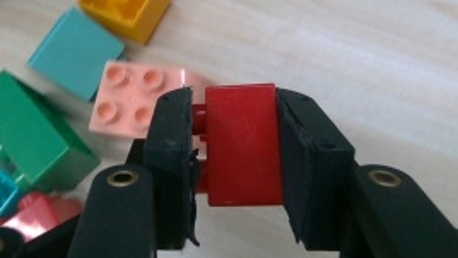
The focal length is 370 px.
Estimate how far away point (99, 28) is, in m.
0.17
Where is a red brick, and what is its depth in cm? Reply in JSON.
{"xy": [243, 142], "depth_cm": 10.0}
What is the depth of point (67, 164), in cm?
14.5
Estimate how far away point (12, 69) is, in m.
0.19
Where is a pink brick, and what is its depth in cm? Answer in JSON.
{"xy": [132, 96], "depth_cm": 15.3}
